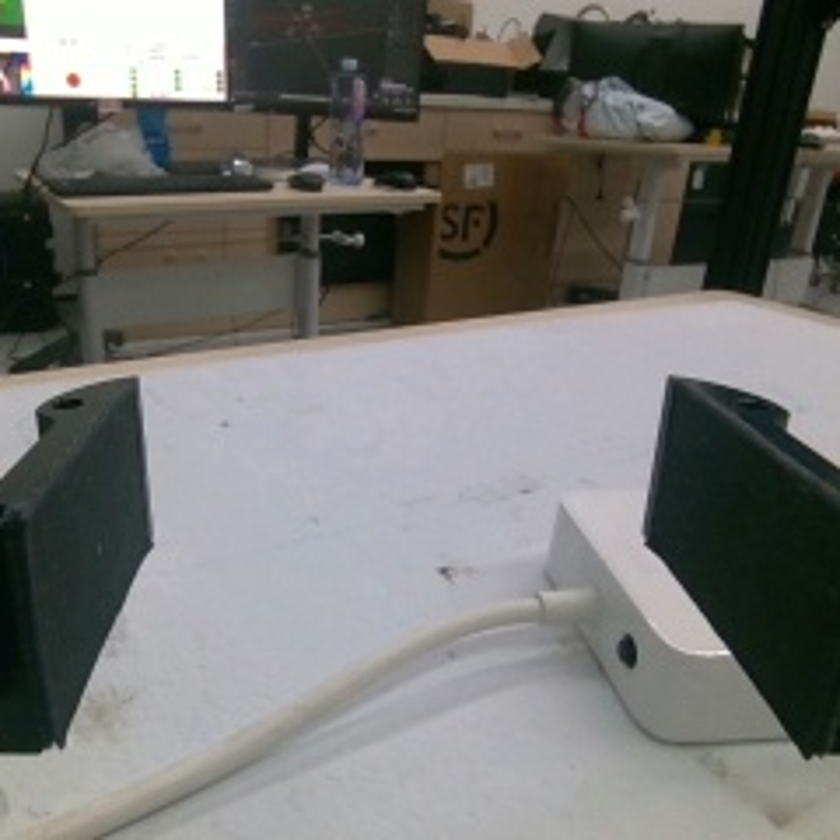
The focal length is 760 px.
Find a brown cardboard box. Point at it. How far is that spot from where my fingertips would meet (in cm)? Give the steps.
Where the fingertips would meet: pixel (401, 433), depth: about 11.2 cm
Brown cardboard box: pixel (477, 246), depth: about 279.2 cm
Forward = object depth - fingertip depth = 279.2 - 11.2 = 268.0 cm
Right of the fingertips: about 52.0 cm
Down from the fingertips: about -63.9 cm
Total distance = sqrt(forward^2 + right^2 + down^2) = sqrt(268.0^2 + 52.0^2 + (-63.9)^2) = 280.4 cm
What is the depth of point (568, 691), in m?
0.22
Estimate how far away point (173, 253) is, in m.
2.48
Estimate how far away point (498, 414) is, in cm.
40.9
